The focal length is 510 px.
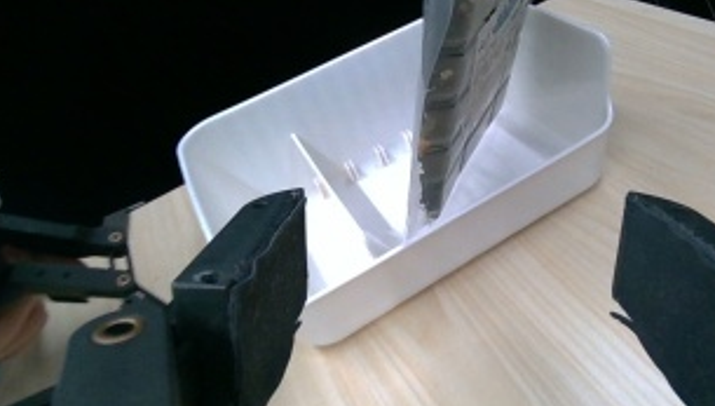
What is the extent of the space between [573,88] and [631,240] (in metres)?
0.244

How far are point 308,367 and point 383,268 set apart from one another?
7.5cm

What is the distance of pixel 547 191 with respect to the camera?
28.1 cm

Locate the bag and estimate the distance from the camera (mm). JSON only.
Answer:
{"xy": [472, 57], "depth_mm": 210}

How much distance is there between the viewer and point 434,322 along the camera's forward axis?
27.8 centimetres

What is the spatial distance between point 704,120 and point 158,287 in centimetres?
39.3

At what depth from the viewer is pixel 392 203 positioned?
0.359 meters

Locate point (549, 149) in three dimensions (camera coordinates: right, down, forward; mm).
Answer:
(133, -37, 339)

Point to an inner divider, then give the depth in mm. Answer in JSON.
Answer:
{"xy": [338, 191], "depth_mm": 336}

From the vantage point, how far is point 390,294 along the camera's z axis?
0.276 metres

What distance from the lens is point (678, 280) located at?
0.252 feet

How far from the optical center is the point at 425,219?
0.890ft

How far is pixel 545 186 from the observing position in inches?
10.89

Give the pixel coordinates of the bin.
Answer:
[549,156]

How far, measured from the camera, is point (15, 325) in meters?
0.275

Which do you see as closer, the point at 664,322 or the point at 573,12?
the point at 664,322

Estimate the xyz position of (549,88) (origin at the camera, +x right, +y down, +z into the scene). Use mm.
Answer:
(128, -77, 327)

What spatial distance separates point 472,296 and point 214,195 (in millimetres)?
165

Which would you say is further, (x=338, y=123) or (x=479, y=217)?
(x=338, y=123)
